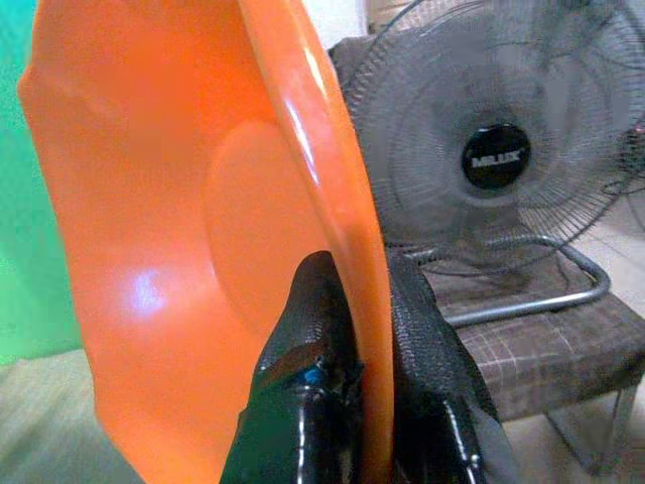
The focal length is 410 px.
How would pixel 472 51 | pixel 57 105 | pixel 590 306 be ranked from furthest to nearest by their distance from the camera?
1. pixel 590 306
2. pixel 472 51
3. pixel 57 105

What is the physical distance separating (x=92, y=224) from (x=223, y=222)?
2.64 inches

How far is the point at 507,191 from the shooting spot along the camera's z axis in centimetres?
55.9

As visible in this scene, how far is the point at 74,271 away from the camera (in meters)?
0.193

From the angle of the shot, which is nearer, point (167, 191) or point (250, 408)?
point (250, 408)

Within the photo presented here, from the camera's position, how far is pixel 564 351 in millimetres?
566

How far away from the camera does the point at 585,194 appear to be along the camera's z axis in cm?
57.9

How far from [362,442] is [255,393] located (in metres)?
0.018

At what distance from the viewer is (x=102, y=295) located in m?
0.194

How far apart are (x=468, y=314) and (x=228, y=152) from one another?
1.907 feet

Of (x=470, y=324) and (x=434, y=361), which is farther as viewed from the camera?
(x=470, y=324)

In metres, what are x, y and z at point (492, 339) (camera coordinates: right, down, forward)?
(0.254, 0.151, 0.607)

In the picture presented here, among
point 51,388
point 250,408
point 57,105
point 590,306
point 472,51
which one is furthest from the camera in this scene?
point 590,306

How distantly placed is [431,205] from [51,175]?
52.5 centimetres

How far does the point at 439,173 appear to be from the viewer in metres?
0.565

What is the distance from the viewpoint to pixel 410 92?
517 millimetres

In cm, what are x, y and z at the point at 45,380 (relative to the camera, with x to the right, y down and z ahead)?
(-22.8, 11.8, 33.4)

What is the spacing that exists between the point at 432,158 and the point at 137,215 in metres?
0.448

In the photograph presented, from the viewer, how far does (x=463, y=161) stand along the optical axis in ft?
1.782

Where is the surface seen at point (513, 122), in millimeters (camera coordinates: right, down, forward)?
(244, -148, 518)

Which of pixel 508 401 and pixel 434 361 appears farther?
pixel 508 401

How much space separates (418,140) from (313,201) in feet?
1.706

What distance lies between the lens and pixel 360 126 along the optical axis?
21.91 inches
